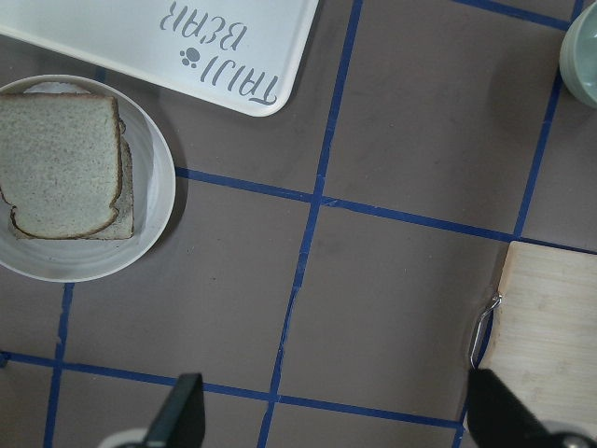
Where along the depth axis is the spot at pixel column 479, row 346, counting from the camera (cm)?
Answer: Depth: 52.2 centimeters.
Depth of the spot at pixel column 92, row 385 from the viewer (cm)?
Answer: Its depth is about 49.2 centimeters.
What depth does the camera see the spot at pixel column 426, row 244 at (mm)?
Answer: It's about 498 millimeters away.
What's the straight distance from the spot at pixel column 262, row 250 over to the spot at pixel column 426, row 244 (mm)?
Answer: Somewhere around 189 millimeters.
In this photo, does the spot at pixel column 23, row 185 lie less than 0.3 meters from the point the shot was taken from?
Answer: No.
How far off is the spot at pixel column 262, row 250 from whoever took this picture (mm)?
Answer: The camera is 484 millimeters from the spot at pixel column 262, row 250.
